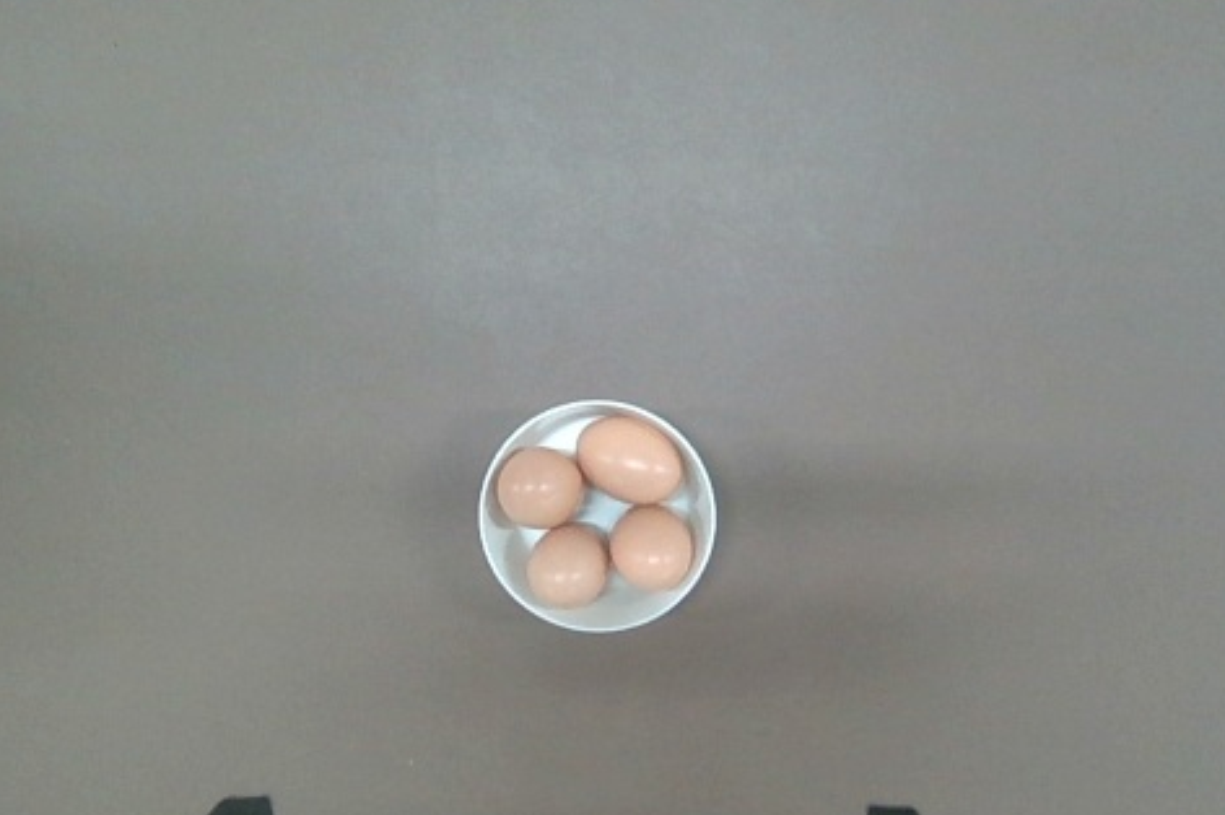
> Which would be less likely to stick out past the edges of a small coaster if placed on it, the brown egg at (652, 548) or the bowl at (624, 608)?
the brown egg
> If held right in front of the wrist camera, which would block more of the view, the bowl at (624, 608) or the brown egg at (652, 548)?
the bowl
